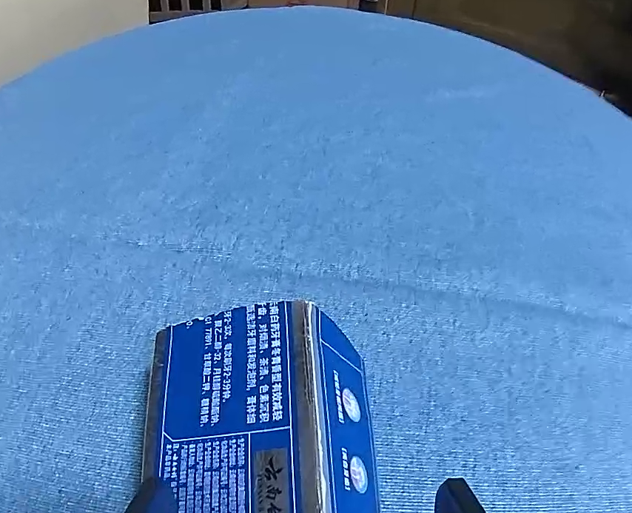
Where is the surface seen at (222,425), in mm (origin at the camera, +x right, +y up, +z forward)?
(-28, -49, 124)

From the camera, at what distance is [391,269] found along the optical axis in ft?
0.716

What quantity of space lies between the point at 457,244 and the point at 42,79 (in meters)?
0.428

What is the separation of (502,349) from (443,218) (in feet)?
0.281

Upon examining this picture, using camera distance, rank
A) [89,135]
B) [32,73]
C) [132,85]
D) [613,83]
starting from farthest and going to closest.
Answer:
[613,83] → [32,73] → [132,85] → [89,135]

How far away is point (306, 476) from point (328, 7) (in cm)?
54.8

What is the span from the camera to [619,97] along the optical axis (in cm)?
202.2

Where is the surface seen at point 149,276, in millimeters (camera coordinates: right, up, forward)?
(-80, -7, 209)

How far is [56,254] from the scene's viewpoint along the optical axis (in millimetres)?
218

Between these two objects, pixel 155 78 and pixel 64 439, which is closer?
pixel 64 439

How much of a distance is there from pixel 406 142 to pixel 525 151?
0.316 ft

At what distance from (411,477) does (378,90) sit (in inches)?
11.60

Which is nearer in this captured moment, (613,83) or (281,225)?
(281,225)

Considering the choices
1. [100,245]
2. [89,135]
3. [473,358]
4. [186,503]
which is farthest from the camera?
[89,135]

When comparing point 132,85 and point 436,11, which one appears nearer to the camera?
point 132,85

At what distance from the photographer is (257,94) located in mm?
335

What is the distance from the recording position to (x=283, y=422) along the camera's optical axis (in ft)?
0.401

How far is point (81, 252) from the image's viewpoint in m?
0.219

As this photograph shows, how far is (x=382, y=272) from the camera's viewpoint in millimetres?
216

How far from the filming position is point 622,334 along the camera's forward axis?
0.670ft

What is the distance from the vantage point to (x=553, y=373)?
18.5 centimetres

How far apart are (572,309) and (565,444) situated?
0.258 feet

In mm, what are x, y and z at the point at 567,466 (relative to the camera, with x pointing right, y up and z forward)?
(108, -81, 155)
